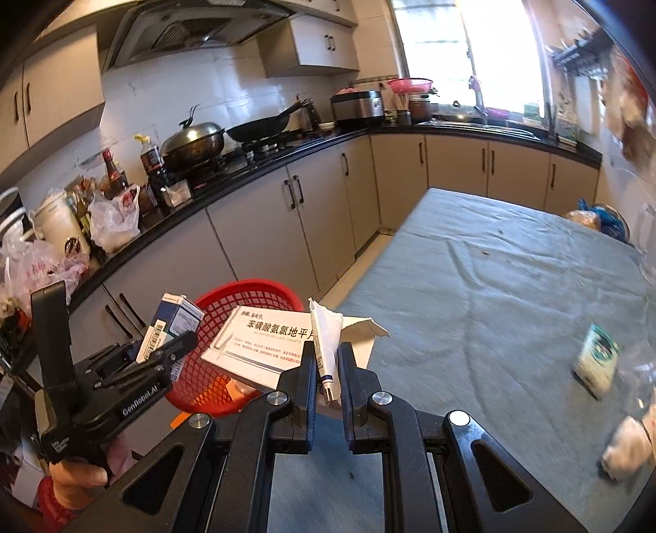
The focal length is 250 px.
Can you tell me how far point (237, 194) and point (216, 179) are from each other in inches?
4.60

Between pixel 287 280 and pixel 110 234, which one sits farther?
pixel 287 280

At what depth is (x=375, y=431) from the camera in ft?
0.21

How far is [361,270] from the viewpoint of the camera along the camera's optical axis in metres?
1.52

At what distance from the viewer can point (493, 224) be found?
0.37 meters

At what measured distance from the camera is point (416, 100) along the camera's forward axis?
1.27 meters

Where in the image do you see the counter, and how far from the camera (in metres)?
[286,159], 0.911 metres

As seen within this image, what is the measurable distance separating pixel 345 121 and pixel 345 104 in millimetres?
125

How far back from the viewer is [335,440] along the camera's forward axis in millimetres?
171

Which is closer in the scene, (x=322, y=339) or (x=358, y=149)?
(x=322, y=339)

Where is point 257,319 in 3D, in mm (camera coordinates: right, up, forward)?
(-45, -25, 167)

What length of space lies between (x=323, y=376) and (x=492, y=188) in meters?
1.50

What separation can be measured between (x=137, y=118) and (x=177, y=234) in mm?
760

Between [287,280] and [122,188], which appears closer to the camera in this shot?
[122,188]

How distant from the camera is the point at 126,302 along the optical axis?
539mm

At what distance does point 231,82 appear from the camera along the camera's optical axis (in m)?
1.05

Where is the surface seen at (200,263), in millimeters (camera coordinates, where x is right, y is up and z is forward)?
(-393, 63, 733)

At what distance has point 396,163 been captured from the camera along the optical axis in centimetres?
138.8
